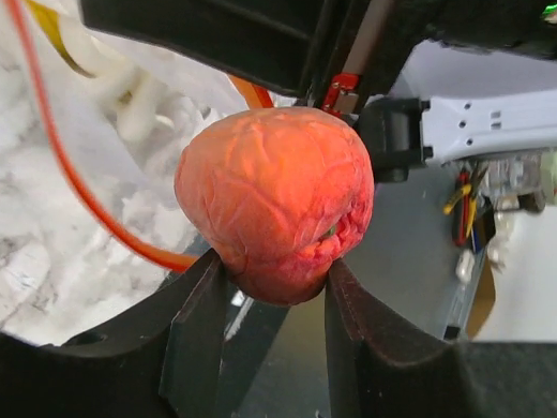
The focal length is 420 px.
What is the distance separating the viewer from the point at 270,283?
130 mm

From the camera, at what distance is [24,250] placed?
0.984 ft

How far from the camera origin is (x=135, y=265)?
358 millimetres

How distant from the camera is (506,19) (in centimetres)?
11.7

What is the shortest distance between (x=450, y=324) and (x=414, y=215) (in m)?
0.248

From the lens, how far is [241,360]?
0.434m

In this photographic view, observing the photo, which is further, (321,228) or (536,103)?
(536,103)

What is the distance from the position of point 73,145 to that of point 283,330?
29.1cm

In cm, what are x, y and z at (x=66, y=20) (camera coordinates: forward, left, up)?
(30.1, 15.0, 13.4)

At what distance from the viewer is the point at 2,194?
292 mm

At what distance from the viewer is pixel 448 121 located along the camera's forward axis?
0.399 m

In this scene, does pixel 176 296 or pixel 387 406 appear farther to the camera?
pixel 176 296

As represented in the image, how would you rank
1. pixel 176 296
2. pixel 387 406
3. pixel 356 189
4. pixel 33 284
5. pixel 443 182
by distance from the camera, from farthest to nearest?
pixel 443 182, pixel 33 284, pixel 356 189, pixel 176 296, pixel 387 406

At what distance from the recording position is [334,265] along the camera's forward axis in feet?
0.415

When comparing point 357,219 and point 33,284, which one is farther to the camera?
point 33,284

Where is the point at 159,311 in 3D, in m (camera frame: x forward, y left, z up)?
(0.090, 0.026, -0.022)

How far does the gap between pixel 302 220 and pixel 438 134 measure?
0.335 meters

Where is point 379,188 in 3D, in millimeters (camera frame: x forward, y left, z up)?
(629, -153, 31)

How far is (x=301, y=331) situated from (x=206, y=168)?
0.417 m

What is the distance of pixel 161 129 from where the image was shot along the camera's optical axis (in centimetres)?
37.9

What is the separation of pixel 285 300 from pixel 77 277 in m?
0.247

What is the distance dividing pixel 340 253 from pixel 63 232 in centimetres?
26.2

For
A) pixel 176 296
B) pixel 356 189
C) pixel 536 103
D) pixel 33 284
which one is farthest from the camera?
pixel 536 103
